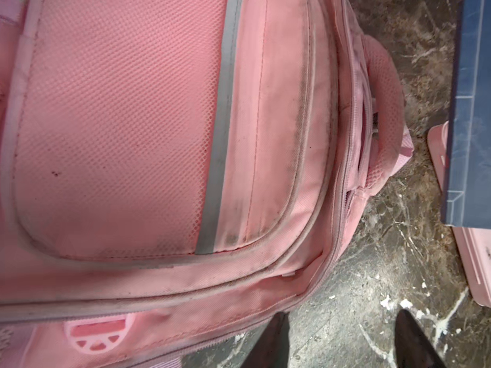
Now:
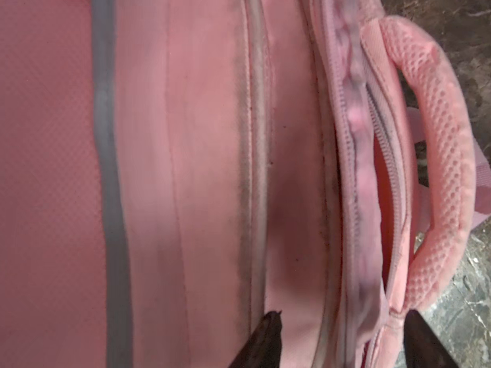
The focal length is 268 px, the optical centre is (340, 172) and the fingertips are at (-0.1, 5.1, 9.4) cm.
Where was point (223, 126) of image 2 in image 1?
[293, 55]
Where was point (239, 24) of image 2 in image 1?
[304, 12]
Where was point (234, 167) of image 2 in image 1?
[295, 76]
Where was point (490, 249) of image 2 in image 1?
[409, 191]
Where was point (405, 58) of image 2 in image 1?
[372, 58]
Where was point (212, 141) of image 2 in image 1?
[287, 59]
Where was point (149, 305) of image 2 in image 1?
[239, 139]
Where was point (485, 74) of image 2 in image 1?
[408, 89]
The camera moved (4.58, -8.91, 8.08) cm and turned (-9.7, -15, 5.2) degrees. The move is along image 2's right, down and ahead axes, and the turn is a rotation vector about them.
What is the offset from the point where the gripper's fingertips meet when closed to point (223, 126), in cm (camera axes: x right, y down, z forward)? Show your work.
Match in image 1: (293, 55)
Lens distortion: small
With the camera's turn undone = (293, 55) rotated by (9.7, 15, -5.2) degrees = (349, 1)
Disparity in x = 349 - 223 = 126 px
Pixels from centre = 349 - 340 = 9 px
Depth = (focal length * move right - pixels from centre * move ahead) / disparity = (268 * 4.58 - 9 * 8.08) / 126 = (1227.44 - 72.72) / 126 = 1154.72 / 126 = 9.2 cm
Right of the camera = (x - centre x) * depth / focal length = (223 - 340) * 9.2 / 268 = -4.0 cm
Down from the camera = (y - centre y) * depth / focal length = (126 - 172) * 9.2 / 268 = -1.6 cm
From the fingertips = (right, down, depth) - fingertips = (-4.0, -1.6, 9.2) - (-0.1, 5.1, 9.4) = (-3.9, -6.7, -0.2) cm
Between the fingers? no
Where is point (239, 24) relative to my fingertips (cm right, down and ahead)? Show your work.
Match in image 1: (304, 12)
Lens distortion: small
With the camera's turn undone = (304, 12) rotated by (9.7, 15, -5.2) degrees = (356, -54)
Disparity in x = 356 - 239 = 117 px
Pixels from centre = 356 - 340 = 16 px
Depth = (focal length * move right - pixels from centre * move ahead) / disparity = (268 * 4.58 - 16 * 8.08) / 117 = (1227.44 - 129.28) / 117 = 1098.16 / 117 = 9.4 cm
Right of the camera ~ -3.5 cm
Down from the camera ~ -4.8 cm
From the fingertips = (right, down, depth) - fingertips = (-3.5, -4.8, 9.4) - (-0.1, 5.1, 9.4) = (-3.4, -9.9, 0.0) cm
Between the fingers? no
